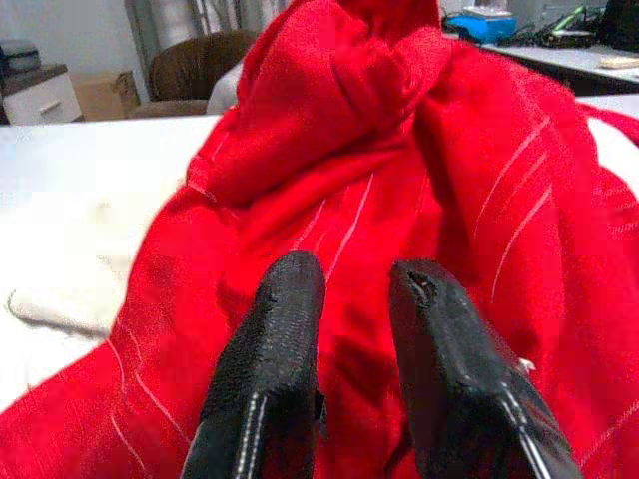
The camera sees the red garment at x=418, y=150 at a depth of 6.1 inches.
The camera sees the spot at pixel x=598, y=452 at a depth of 4.0 inches.
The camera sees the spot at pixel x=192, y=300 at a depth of 5.4 inches.
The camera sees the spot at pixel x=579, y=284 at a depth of 4.6 inches.
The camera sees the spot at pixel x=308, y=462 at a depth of 2.6 inches.
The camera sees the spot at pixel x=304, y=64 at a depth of 6.0 inches.
